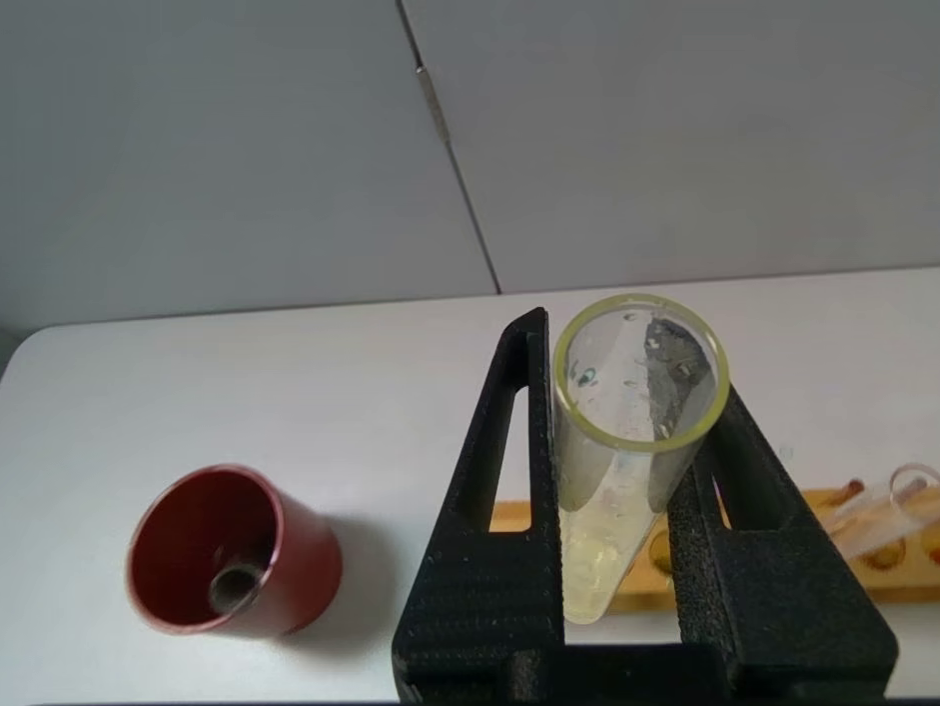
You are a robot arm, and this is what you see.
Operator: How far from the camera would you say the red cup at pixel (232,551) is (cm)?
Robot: 39.0 centimetres.
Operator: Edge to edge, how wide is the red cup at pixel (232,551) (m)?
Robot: 0.107 metres.
